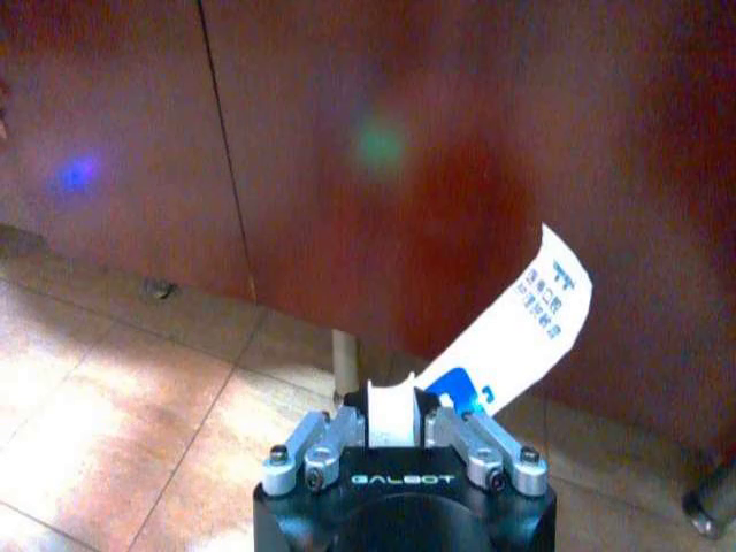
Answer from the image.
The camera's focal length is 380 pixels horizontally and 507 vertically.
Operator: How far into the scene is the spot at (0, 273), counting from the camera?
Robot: 91.7 centimetres
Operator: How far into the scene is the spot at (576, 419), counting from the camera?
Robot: 68.7 centimetres
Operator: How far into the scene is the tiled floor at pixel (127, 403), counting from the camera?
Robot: 71.2 centimetres
